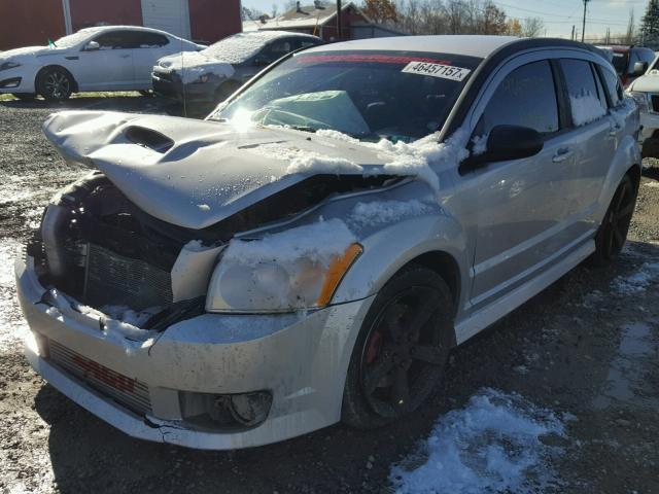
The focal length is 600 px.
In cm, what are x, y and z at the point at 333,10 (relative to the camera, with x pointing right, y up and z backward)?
(30, 1956, -4966)

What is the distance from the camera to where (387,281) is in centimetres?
247

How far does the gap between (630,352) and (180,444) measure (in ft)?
9.08

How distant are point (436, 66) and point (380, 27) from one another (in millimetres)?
45177

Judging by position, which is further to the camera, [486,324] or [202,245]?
[486,324]

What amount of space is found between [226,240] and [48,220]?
3.60 feet

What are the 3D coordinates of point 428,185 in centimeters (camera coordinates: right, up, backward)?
(46, 28, -275)

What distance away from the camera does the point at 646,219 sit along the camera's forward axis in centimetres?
646

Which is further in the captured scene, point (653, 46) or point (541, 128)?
point (653, 46)

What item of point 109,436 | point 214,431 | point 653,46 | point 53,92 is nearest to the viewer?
point 214,431

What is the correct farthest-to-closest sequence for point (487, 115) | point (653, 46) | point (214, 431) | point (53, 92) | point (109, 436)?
point (653, 46), point (53, 92), point (487, 115), point (109, 436), point (214, 431)

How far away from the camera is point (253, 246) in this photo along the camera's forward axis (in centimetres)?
219

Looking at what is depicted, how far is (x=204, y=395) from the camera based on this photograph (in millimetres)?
2279

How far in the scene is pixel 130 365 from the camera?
222 cm

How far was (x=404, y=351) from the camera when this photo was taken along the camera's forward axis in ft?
9.02

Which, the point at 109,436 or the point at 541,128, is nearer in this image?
the point at 109,436

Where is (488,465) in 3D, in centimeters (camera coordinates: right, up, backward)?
(67, -92, -253)

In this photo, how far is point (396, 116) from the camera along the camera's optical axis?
3230mm

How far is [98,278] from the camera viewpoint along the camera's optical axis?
2.72 meters

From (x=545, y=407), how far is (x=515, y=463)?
0.54 meters

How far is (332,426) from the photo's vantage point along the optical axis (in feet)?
9.20

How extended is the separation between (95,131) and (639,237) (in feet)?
17.1

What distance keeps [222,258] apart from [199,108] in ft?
31.9
